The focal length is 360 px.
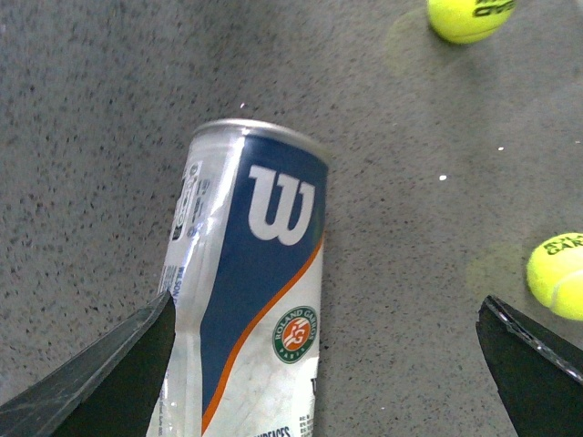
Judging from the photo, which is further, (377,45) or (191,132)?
(377,45)

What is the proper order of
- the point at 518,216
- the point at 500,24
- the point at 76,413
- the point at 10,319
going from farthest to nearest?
the point at 518,216 → the point at 500,24 → the point at 10,319 → the point at 76,413

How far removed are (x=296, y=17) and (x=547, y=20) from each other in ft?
1.03

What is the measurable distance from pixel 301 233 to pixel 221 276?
4.4 cm

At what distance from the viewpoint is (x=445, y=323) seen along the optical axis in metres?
0.27

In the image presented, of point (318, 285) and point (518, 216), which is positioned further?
point (518, 216)

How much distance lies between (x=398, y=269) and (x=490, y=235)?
101mm

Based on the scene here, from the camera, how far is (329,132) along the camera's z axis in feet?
0.85

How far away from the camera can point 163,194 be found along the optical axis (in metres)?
0.21

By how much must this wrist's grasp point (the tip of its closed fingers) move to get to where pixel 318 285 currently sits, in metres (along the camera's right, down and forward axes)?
(0.006, 0.010, 0.090)

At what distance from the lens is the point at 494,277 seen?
0.30 meters

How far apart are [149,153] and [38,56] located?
0.253 feet

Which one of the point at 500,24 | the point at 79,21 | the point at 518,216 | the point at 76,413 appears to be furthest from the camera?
the point at 518,216

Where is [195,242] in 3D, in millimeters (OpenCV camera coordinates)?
(-39, 8, 146)

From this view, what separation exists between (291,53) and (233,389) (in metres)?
0.22

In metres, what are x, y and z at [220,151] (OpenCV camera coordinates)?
(-0.031, -0.031, 0.156)

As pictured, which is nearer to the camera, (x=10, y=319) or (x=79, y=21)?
(x=10, y=319)

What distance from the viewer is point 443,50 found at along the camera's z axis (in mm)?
321

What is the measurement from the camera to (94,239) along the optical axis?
0.19 metres

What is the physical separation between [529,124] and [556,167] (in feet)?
0.17

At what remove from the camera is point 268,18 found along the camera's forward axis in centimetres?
25.5

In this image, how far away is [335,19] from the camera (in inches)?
10.93

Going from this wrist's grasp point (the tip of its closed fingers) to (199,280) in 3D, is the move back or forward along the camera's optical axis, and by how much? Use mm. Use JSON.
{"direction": "forward", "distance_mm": 43}

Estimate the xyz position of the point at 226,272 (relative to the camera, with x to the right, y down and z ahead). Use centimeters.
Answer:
(-2.7, 2.0, 14.8)

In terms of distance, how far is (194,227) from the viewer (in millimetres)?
149

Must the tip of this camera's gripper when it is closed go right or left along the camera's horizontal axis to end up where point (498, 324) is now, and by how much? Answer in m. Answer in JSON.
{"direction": "right", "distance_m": 0.044}

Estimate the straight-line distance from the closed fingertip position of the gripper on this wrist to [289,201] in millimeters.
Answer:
72
